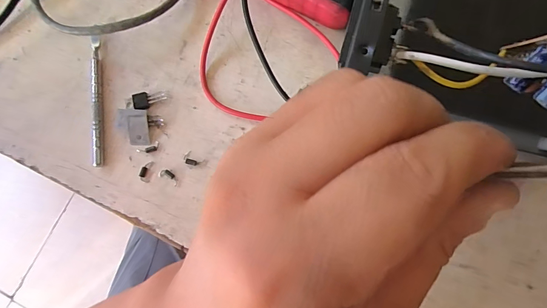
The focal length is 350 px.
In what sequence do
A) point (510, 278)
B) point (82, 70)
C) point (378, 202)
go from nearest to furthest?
point (378, 202), point (510, 278), point (82, 70)

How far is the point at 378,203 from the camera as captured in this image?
0.074 m

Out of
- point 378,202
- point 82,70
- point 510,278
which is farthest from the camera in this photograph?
point 82,70

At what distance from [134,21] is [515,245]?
25.7 centimetres

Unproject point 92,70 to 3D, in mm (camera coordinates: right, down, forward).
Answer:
(-115, -53, 219)

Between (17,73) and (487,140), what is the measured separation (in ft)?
0.887

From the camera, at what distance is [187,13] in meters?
0.229

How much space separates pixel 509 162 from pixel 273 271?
0.232 ft

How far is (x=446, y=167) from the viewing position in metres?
0.078

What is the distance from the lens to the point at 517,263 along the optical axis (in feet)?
0.632

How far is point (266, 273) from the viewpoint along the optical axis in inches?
2.80

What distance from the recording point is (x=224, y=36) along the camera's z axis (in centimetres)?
22.5

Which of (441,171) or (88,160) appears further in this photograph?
(88,160)

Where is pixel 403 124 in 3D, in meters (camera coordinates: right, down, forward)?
(0.032, -0.007, 0.085)

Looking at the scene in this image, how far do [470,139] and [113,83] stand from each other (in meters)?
0.208

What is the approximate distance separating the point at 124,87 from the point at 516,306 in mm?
262

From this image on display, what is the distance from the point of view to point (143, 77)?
22.1 cm

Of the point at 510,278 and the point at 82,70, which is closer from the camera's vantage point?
the point at 510,278

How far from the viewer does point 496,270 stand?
0.192 m

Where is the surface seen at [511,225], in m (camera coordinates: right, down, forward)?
(0.136, 0.041, 0.197)

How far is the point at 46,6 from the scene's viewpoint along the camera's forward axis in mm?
226

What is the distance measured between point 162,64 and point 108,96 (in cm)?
3.9

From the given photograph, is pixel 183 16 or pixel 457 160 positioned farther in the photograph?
pixel 183 16
